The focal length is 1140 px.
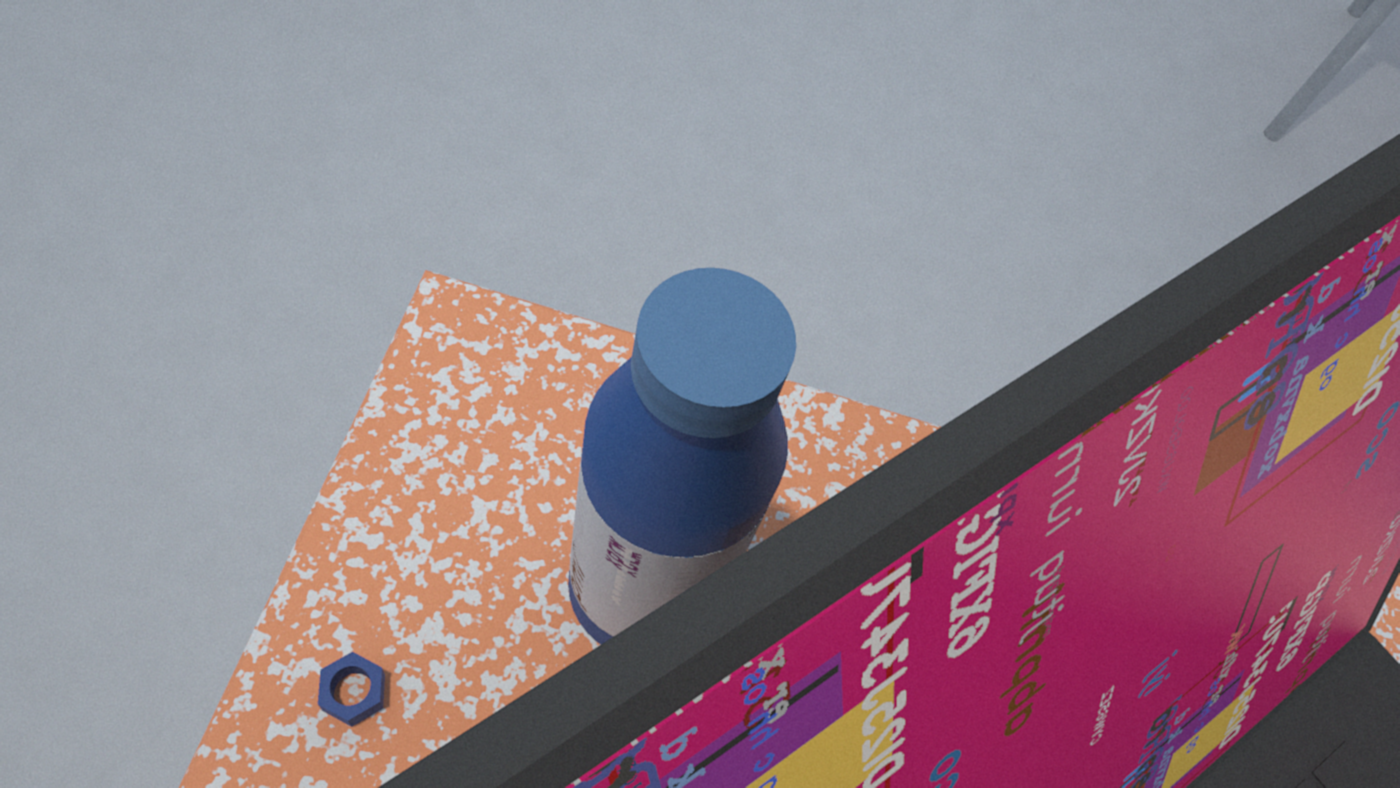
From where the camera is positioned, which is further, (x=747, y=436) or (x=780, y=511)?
(x=780, y=511)

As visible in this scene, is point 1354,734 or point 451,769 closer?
point 451,769

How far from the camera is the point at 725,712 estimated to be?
0.451ft

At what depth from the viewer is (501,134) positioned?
1.600 metres

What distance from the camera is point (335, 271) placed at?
1460mm

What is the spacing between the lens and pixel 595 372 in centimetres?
36.9

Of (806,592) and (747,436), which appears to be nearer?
(806,592)

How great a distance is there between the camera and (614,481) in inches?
9.34

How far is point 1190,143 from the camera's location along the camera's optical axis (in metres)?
1.775

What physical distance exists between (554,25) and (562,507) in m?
1.496

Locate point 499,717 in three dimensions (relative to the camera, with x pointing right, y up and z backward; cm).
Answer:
(-2.2, -3.5, -12.3)

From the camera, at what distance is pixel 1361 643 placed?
34.8 centimetres

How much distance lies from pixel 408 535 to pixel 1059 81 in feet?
5.550

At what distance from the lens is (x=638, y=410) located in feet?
0.734

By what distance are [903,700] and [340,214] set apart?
1454 mm

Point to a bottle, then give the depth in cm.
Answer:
(680,447), 22.2 cm

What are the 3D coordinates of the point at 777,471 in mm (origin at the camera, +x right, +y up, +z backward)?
(17, -17, -244)

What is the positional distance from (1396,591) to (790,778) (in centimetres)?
30.3
